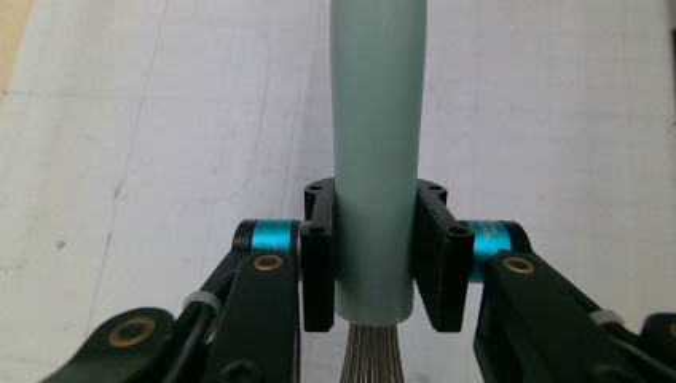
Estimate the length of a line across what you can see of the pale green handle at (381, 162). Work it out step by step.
True span ≈ 2.1 cm
Opposite edges: (335, 162), (416, 162)
Apparent span = 416 − 335 = 81 px
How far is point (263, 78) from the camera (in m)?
0.262
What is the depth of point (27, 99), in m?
0.287
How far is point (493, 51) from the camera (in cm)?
24.3
